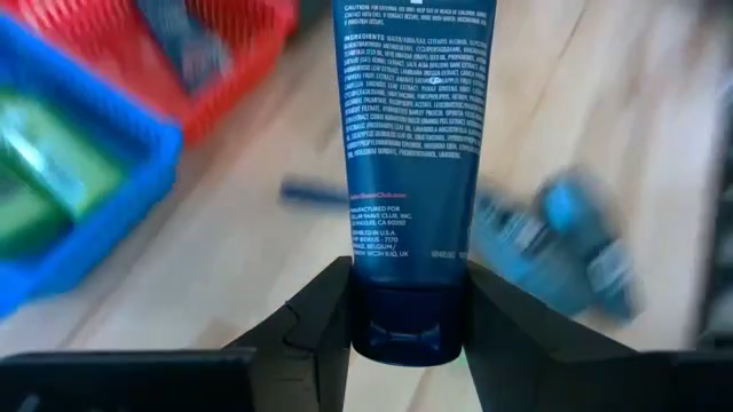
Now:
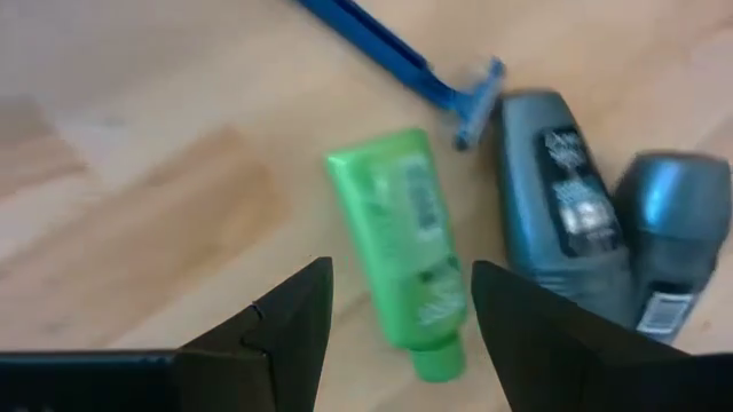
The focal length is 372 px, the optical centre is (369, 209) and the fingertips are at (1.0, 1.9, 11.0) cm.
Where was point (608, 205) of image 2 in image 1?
[534, 221]
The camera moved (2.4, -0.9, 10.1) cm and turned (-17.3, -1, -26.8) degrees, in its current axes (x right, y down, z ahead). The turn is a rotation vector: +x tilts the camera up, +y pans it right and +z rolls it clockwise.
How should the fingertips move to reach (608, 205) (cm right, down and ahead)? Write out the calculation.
Same point in image 1: (534, 221)
Lens distortion: small
Corrected for the turn = (534, 221) rotated by (17.3, 1, 26.8) degrees = (545, 187)
Shift in x = 545 - 608 = -63 px
Pixels from centre = 545 - 369 = 176 px
Depth = (focal length * move right - pixels from centre * move ahead) / shift = (372 * 2.4 - 176 * 10.1) / (-63) = (892.8 - 1777.6) / (-63) = -884.8 / (-63) = 14.0 cm
Right of the camera = (x - centre x) * depth / focal length = (608 - 369) * 14.0 / 372 = 9.0 cm
Down from the camera = (y - centre y) * depth / focal length = (205 - 209) * 14.0 / 372 = -0.2 cm
Offset = (right, down, depth) - fingertips = (9.0, -0.2, 14.0) - (1.0, 1.9, 11.0) = (8.0, -2.1, 3.0) cm
Is that point where the fingertips would close? no
